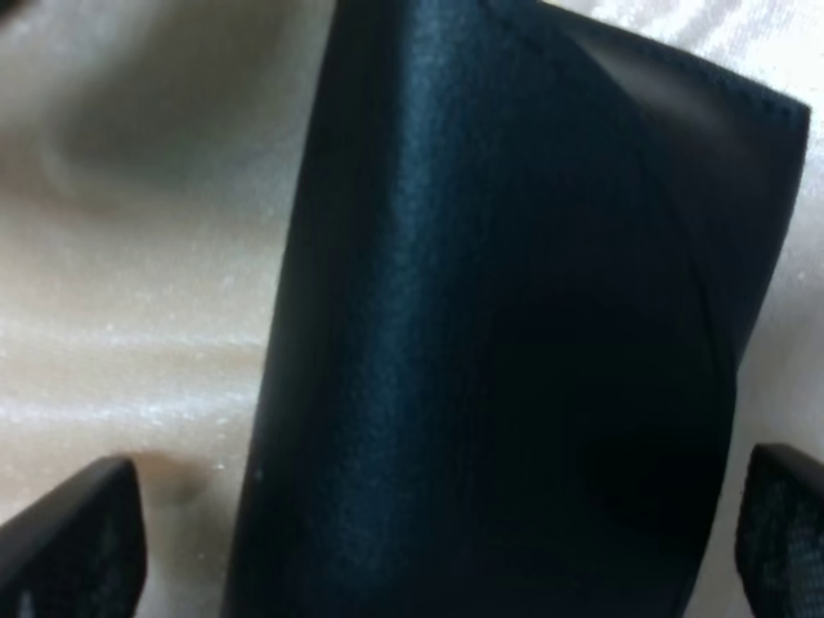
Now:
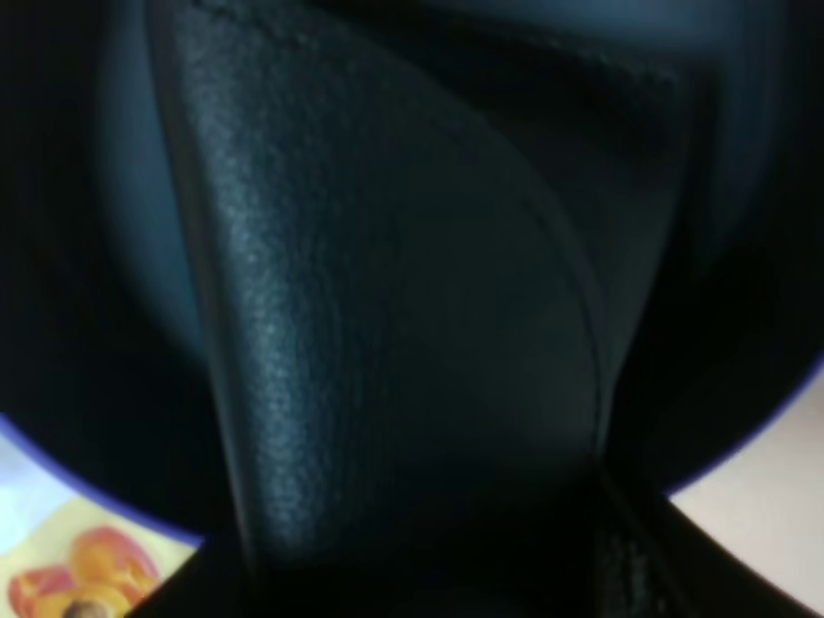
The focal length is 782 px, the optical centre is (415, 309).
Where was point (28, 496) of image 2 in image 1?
out of view
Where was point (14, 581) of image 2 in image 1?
out of view
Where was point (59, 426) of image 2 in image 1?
out of view
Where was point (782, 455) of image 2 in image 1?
out of view
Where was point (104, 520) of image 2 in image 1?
out of view
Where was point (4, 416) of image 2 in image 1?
out of view
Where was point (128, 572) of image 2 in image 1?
out of view
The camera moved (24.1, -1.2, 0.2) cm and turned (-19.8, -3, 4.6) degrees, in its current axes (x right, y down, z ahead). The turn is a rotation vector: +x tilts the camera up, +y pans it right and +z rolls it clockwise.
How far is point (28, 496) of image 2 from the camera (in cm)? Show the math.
Same point in image 1: out of view, so can't triangulate
Depth by eye ≈ 15.7 cm
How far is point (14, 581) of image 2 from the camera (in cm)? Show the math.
Same point in image 1: out of view, so can't triangulate
Depth by eye ≈ 17.6 cm
